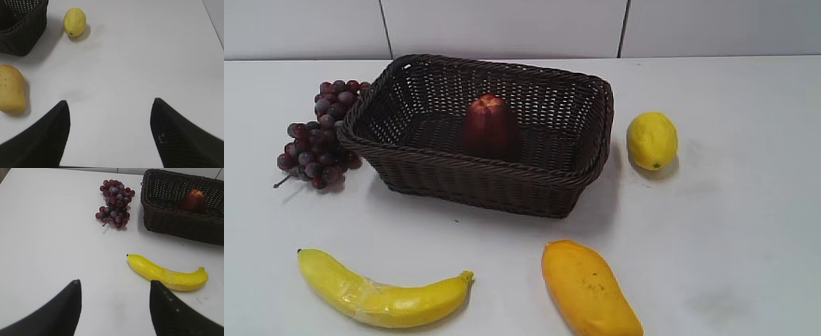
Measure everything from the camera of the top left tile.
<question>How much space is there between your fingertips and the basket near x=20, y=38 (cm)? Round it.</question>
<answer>roughly 35cm</answer>
